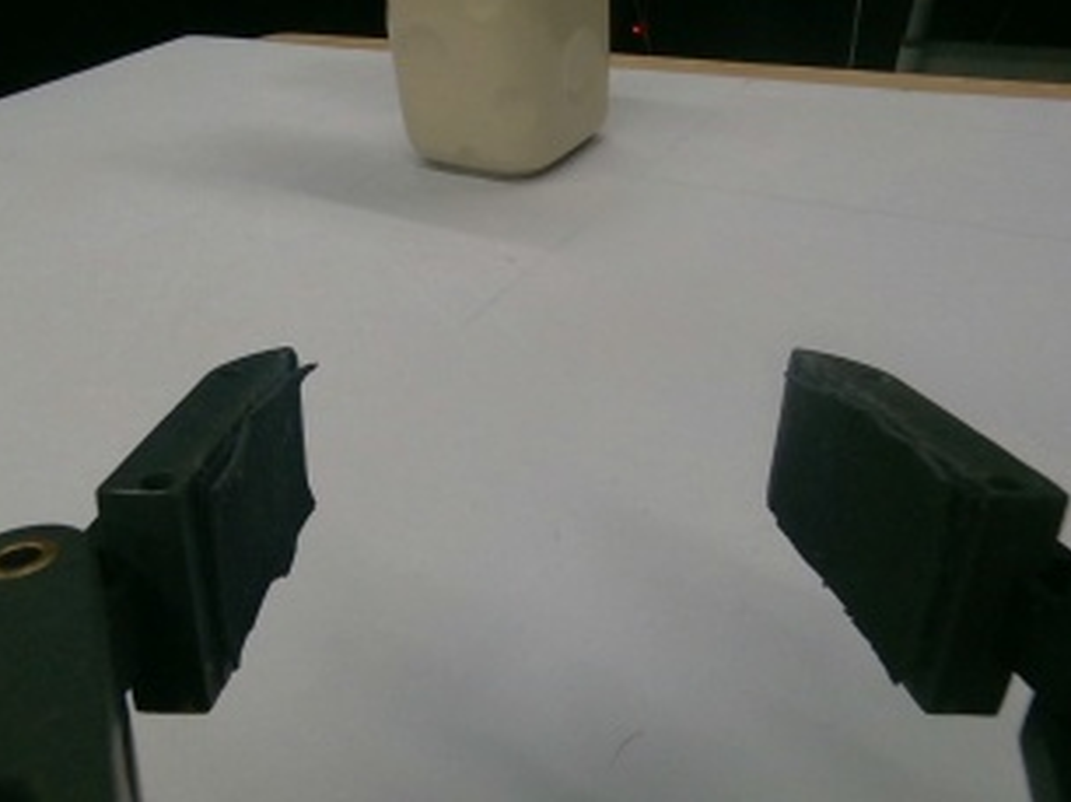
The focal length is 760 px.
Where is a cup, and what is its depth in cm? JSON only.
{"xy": [498, 57], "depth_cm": 30.6}
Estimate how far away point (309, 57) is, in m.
0.564
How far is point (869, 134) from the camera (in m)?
0.344
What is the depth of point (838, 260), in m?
0.260
